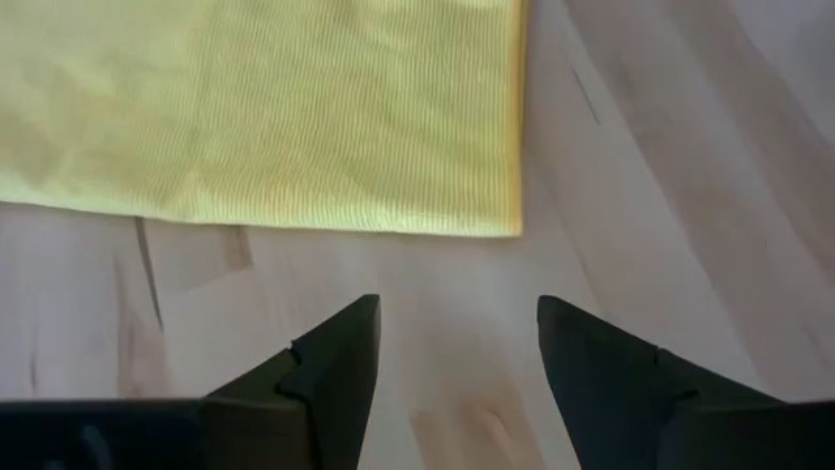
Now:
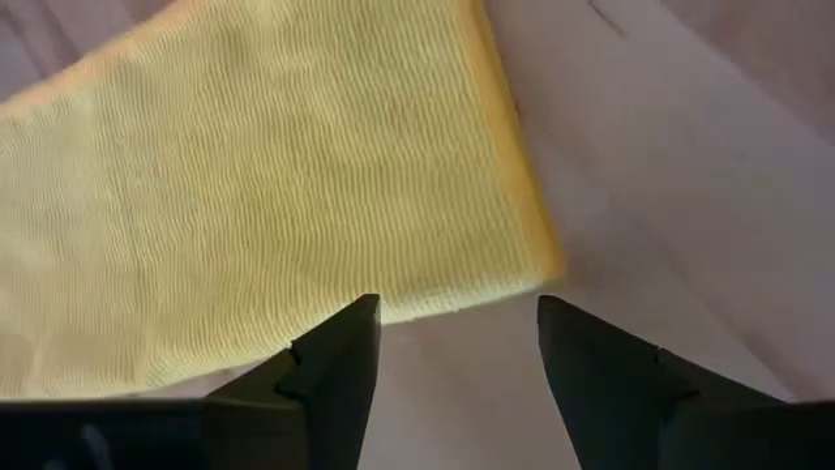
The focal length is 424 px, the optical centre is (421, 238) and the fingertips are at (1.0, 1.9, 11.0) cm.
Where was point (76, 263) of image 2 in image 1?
[135, 100]
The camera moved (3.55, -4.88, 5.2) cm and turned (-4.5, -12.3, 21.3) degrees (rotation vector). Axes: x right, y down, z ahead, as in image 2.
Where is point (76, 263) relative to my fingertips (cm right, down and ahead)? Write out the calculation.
Match in image 1: (135, 100)
Lens distortion: small
With the camera's turn undone = (135, 100) rotated by (4.5, 12.3, -21.3) degrees = (215, 169)
Shift in x = 215 - 76 = 139 px
Pixels from centre = 215 - 421 = -206 px
Depth = (focal length × move right - pixels from centre × move ahead) / shift = (424 × 3.55 - (-206) × 5.2) / 139 = (1505.2 - (-1071.2)) / 139 = 2576.4 / 139 = 18.5 cm
Right of the camera ≈ -15.3 cm
Down from the camera ≈ 1.1 cm
Offset = (right, down, depth) - fingertips = (-15.3, 1.1, 18.5) - (1.0, 1.9, 11.0) = (-16.3, -0.8, 7.5) cm
If I closed now, would that point be between the fingertips? no
